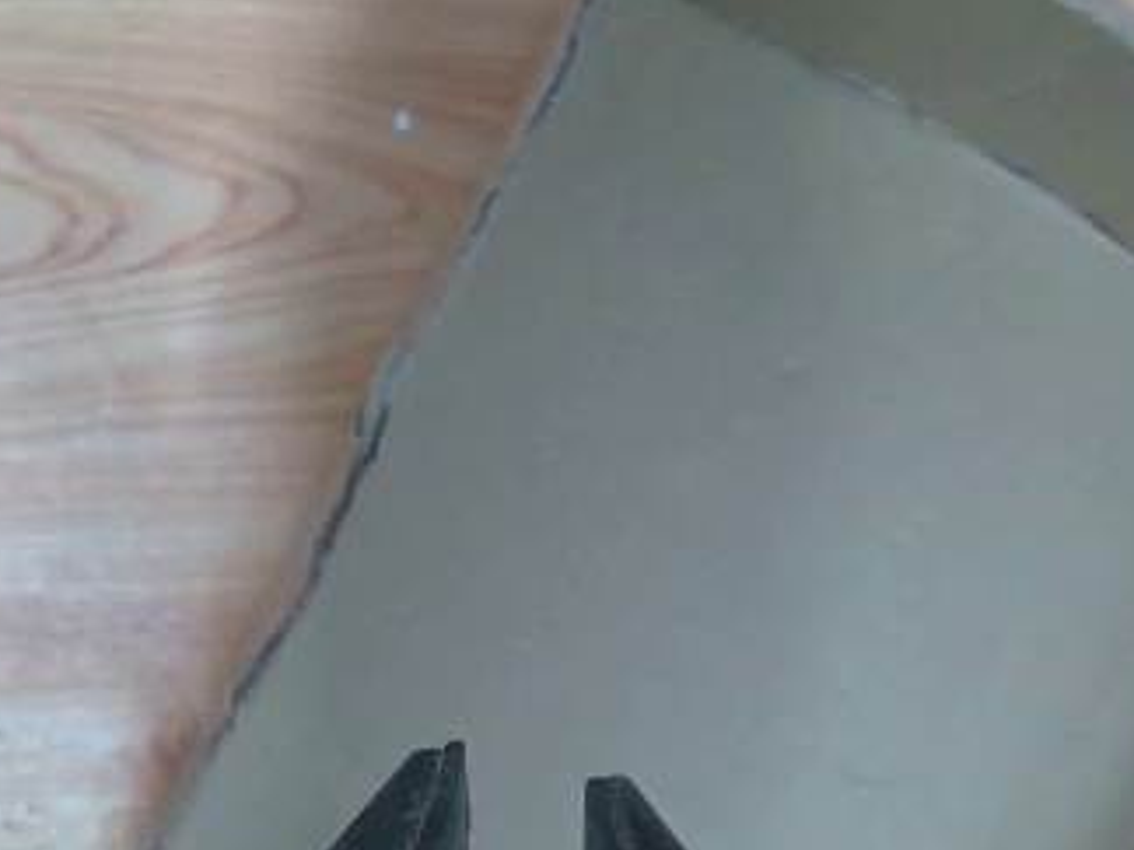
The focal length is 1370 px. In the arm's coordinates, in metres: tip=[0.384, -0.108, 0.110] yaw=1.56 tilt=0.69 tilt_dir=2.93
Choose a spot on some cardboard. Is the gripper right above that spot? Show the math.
Cardboard: pixel (936, 449)
Where the gripper would land: (443, 618)
Error right in the image ≈ 0.090 m
Error up in the image ≈ 0.030 m
Image right, in the arm's axes = (cos(yaw), sin(yaw)) = (cos(1.56), sin(1.56)) = (0.011, 1.000)
Image up, in the arm's axes = (-sin(yaw), cos(yaw)) = (-1.000, 0.011)
Move = error right × image right + error up × image up = 0.090 × (0.011, 1.000) + 0.030 × (-1.000, 0.011) = (-0.029, 0.090) m
Goal = tip + move = (0.384, -0.108) + (-0.029, 0.090) = (0.355, -0.018) m
Distance to move = √((-0.029)² + 0.090²) = 0.095 m
Lined up (within 0.02 m)? 0.095 ≥ 0.02, so no
